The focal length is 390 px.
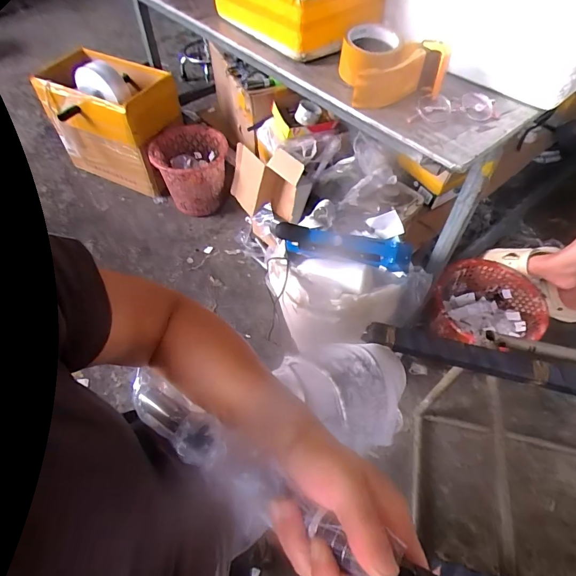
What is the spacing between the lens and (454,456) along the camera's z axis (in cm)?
106.2

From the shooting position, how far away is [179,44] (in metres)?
2.377

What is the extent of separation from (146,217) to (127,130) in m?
0.333

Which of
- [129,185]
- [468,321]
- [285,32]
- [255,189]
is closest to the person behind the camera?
[285,32]

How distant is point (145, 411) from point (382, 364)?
0.354m

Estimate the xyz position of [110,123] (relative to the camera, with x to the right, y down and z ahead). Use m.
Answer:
(-0.622, -0.577, 1.371)

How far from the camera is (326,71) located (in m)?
0.668

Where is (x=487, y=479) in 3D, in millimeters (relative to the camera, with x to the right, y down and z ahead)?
(518, 497, 1015)

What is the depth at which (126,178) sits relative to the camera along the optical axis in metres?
1.593

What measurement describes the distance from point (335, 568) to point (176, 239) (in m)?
1.353

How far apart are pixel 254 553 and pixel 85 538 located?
58.9cm

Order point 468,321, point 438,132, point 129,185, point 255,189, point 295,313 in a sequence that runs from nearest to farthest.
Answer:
point 438,132
point 295,313
point 468,321
point 255,189
point 129,185

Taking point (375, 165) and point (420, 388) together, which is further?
point (375, 165)

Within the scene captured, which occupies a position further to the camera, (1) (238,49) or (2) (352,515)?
(1) (238,49)

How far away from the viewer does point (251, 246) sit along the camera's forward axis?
1454mm

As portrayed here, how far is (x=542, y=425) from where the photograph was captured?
1106mm

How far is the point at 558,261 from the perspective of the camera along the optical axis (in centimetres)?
108.1

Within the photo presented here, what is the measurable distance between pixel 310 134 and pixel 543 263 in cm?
82.4

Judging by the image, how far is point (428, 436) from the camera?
1097mm

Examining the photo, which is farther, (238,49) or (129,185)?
(129,185)

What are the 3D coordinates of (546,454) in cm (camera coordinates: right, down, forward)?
(69.9, 45.1, 105.6)

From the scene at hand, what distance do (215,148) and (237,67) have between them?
0.288 metres

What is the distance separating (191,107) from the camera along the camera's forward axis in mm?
1836
